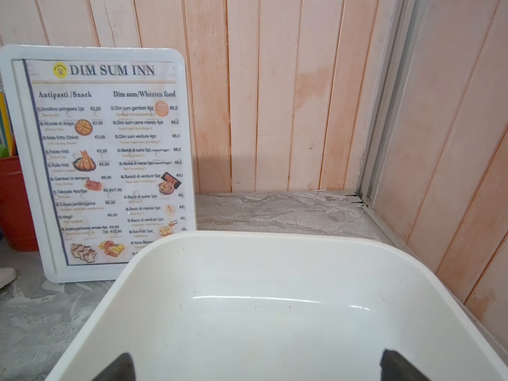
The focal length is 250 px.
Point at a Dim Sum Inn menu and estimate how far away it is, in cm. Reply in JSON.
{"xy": [107, 107], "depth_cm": 25.5}
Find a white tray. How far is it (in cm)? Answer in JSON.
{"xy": [256, 324], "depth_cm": 24.2}
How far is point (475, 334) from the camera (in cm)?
16.1
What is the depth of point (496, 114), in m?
0.281
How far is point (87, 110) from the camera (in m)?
0.254
